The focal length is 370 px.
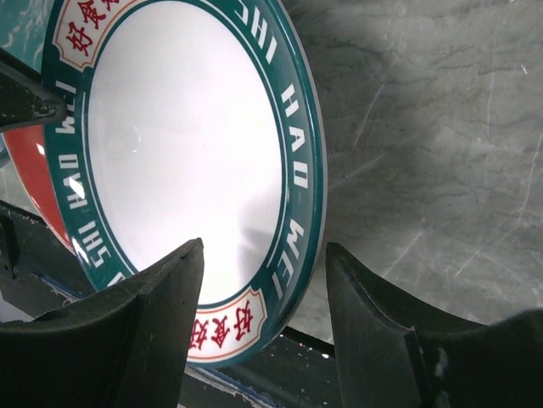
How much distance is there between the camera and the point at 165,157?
19.6cm

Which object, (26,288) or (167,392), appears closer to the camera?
(167,392)

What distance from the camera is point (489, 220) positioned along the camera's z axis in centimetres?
15.6

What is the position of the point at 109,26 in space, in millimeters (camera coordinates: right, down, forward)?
(-82, -90, 187)

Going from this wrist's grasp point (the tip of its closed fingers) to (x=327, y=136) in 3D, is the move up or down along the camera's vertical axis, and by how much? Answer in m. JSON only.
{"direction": "up", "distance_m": 0.051}

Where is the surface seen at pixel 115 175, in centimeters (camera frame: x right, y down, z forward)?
(-9.2, -1.7, 21.8)

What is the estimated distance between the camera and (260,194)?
15.9 cm

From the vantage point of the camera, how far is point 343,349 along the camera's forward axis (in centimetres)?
10.3

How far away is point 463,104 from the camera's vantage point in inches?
5.84

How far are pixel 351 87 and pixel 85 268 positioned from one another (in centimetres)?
18.6

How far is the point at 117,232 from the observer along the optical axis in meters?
0.226

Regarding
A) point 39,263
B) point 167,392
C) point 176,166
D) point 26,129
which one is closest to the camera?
point 167,392

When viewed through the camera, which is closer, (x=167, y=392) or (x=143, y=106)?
(x=167, y=392)

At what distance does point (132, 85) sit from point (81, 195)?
8.0cm

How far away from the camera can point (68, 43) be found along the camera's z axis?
19.8cm

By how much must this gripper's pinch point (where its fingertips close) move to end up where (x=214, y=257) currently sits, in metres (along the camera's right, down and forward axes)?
(-0.025, 0.008, 0.032)

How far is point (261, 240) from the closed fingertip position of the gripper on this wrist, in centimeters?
1.1

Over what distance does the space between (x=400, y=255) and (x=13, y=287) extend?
0.417 m

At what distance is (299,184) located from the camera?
127 mm

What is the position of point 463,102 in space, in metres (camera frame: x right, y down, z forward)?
(0.079, -0.041, 0.148)

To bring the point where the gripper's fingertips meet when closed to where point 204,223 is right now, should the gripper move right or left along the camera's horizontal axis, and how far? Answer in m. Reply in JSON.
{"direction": "left", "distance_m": 0.030}

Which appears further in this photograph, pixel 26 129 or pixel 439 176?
pixel 26 129

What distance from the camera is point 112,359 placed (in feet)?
0.224

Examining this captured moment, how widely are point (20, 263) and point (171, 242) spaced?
277 millimetres

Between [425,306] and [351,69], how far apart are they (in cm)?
11.8

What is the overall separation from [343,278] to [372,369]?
3.4cm

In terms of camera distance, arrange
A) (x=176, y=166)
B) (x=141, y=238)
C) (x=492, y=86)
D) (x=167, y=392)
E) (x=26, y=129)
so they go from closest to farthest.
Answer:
(x=167, y=392), (x=492, y=86), (x=176, y=166), (x=141, y=238), (x=26, y=129)
